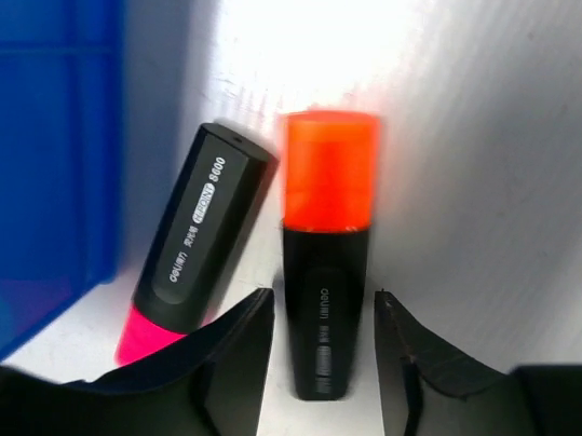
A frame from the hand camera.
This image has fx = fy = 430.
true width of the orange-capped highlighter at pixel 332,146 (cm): 2.7
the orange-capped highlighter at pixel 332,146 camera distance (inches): 4.5
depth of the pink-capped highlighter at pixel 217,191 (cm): 12.9
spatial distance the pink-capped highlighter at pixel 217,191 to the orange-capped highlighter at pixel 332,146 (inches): 1.5
